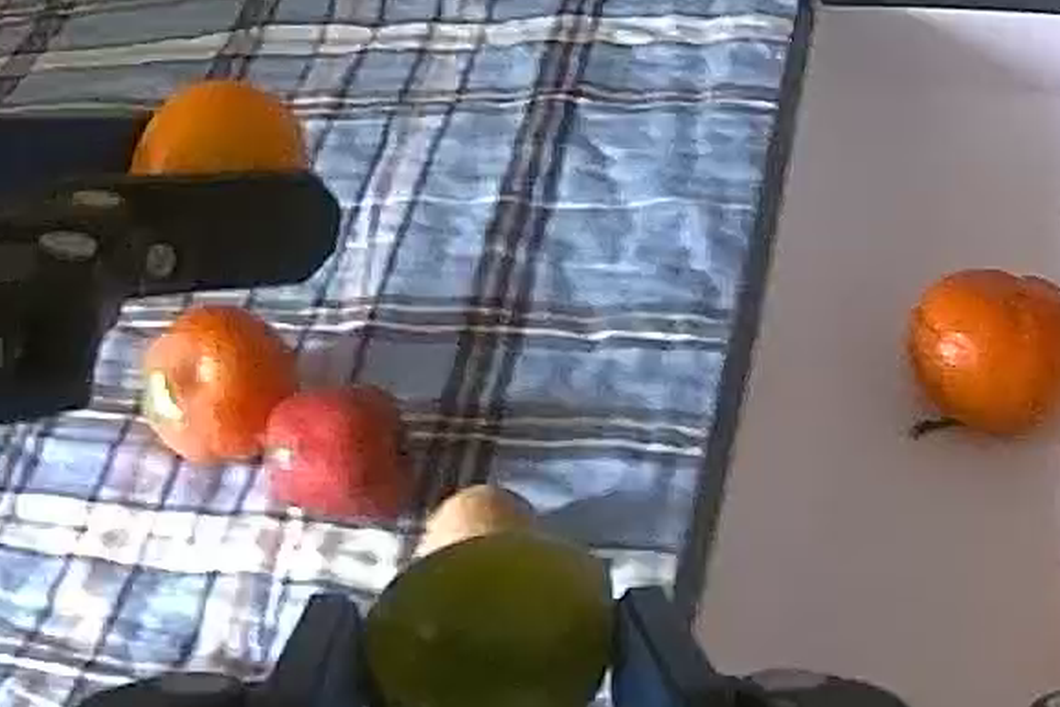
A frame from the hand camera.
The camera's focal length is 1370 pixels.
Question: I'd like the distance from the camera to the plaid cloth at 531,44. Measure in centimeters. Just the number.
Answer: 45.3

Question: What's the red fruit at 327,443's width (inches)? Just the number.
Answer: 1.3

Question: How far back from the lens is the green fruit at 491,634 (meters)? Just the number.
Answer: 0.133

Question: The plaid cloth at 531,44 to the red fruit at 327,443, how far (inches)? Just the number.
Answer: 7.8

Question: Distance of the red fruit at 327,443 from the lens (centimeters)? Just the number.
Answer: 30.0

